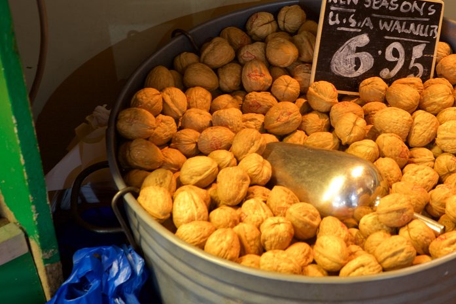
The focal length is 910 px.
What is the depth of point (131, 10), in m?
1.20
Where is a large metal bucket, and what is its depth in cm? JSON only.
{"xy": [394, 286], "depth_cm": 82.1}
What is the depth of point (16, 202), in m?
0.91
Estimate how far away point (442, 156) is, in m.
1.01
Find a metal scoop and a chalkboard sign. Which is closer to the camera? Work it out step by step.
Metal scoop: pixel (329, 179), depth ≈ 95.6 cm
Chalkboard sign: pixel (375, 37), depth ≈ 110.4 cm
Compare the depths: 95.6 < 110.4
Closer to the camera: metal scoop
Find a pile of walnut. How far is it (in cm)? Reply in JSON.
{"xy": [280, 103], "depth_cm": 105.2}
